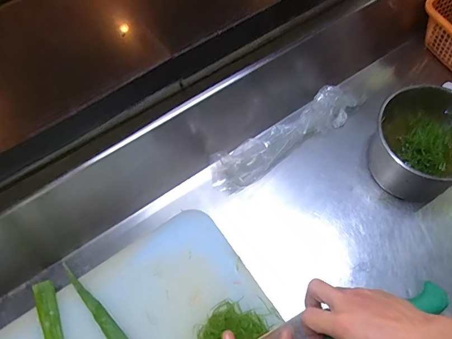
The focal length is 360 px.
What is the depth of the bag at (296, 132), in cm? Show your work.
Opposite edges: (212, 184), (353, 93)
Physical size ≈ 28.0 cm
Size in pixels = √((353 - 212)² + (184 - 93)²) = 168 px
Depth = focal length · physical size / size in pixels = 360 · 28.0 / 168 = 60.0 cm
